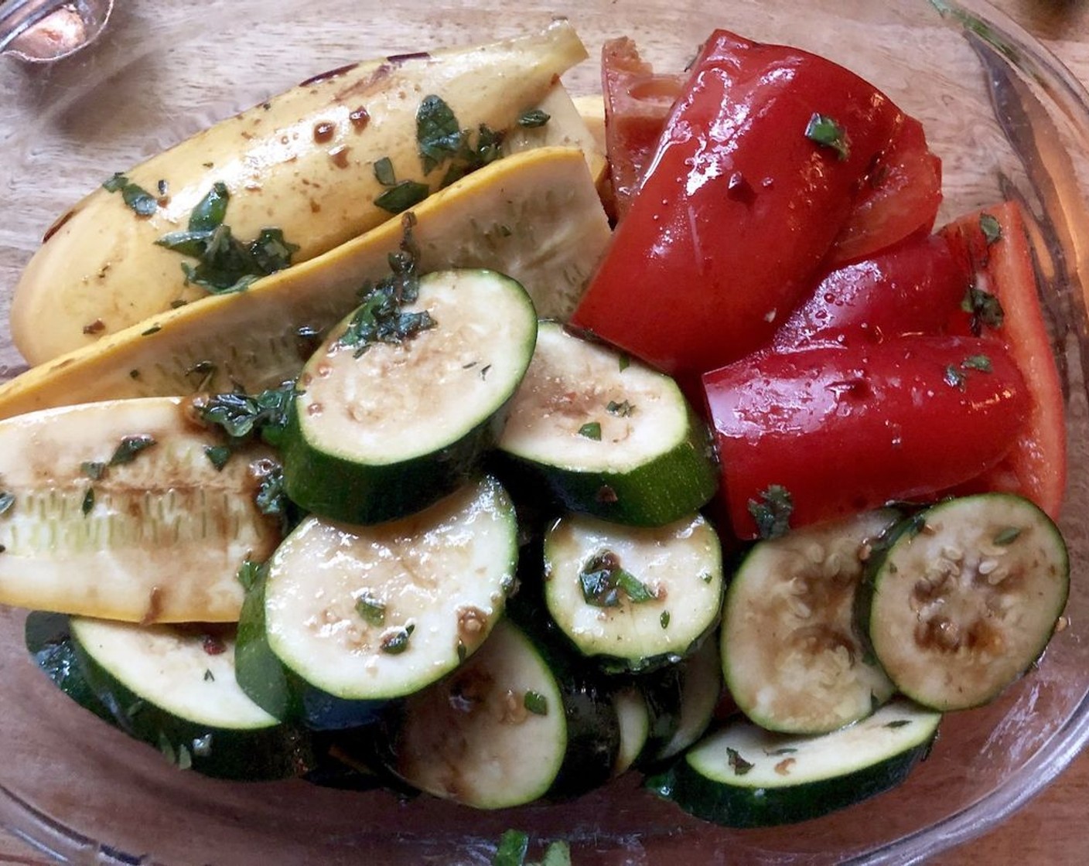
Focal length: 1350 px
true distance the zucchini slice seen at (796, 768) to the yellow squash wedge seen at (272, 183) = 16.6 cm.
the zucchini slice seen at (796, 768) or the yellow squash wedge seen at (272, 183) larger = The yellow squash wedge.
